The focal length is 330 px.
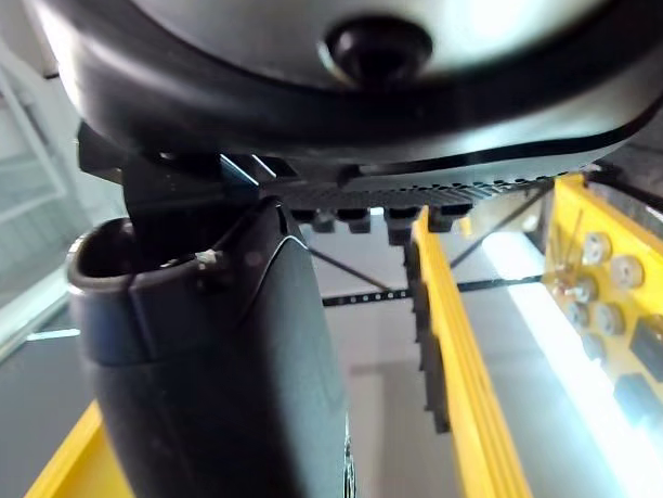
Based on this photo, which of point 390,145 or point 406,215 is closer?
point 390,145

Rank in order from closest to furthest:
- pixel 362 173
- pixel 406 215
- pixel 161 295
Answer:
pixel 161 295, pixel 362 173, pixel 406 215

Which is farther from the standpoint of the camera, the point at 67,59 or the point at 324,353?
the point at 324,353

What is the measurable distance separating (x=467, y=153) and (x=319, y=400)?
0.210 ft

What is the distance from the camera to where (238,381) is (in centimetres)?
5.7

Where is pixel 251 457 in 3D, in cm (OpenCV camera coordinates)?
(-1.5, 3.8, 6.0)

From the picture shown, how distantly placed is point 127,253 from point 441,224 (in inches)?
3.62

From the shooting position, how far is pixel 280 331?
0.064m

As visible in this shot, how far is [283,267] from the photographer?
6.7cm

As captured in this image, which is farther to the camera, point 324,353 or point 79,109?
point 324,353

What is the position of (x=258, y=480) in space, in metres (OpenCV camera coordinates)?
(-0.014, 0.044, 0.062)

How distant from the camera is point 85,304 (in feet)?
0.161

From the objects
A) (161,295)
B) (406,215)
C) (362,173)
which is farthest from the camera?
(406,215)

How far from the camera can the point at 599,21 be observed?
1.85 inches

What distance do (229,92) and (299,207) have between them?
0.154 ft

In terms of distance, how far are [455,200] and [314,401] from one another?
0.065 meters

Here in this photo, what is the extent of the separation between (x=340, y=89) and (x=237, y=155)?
0.023 meters

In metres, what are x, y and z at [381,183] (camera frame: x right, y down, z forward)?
(0.012, -0.015, 0.075)

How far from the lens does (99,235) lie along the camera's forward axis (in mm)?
63

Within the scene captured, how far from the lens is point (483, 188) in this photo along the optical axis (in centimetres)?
8.3

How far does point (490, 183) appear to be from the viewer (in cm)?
7.9

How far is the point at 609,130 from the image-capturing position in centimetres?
6.2
